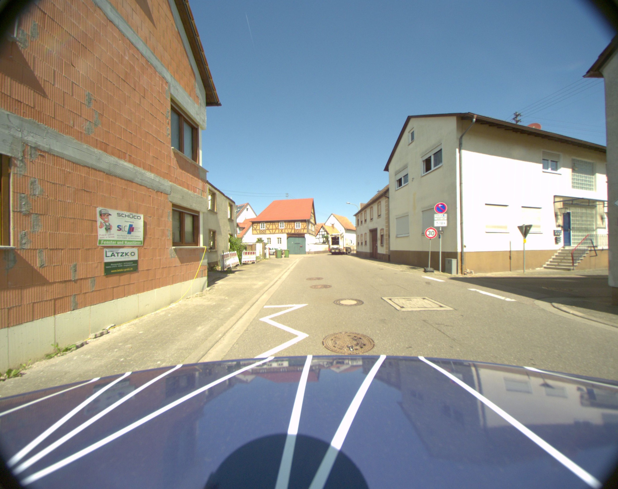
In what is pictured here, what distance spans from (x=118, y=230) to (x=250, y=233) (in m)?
46.2

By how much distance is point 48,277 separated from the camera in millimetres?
3246

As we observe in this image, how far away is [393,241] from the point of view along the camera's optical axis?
17.7 m

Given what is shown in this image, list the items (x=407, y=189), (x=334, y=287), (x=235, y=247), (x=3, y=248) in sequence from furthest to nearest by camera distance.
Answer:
(x=235, y=247)
(x=407, y=189)
(x=334, y=287)
(x=3, y=248)

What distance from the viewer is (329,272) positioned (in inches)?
510

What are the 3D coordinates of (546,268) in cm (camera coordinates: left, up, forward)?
(-1418, -128, 1302)

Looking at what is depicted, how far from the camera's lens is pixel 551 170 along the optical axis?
14.1 m

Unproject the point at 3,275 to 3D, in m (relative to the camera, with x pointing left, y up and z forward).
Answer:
(3.91, -0.36, 2.77)

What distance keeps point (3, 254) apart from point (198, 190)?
4933mm

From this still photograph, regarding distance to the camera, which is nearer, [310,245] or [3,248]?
[3,248]

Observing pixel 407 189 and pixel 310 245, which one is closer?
pixel 407 189

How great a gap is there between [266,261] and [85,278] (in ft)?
60.3

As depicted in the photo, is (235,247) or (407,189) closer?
(407,189)

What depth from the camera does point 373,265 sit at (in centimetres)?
1688

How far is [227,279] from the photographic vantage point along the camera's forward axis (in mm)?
10864

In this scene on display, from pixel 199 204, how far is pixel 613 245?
11.4 metres

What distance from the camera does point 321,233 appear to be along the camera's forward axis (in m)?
48.3

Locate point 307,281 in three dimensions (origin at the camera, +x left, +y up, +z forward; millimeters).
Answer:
(143, -1619, 10178)

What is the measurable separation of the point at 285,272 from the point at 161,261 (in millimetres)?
8627

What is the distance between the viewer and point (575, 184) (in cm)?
1456

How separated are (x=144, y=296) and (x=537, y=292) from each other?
1197cm

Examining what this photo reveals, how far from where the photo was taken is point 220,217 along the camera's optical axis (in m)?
15.4

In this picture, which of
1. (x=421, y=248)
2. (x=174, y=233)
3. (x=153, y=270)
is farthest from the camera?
(x=421, y=248)
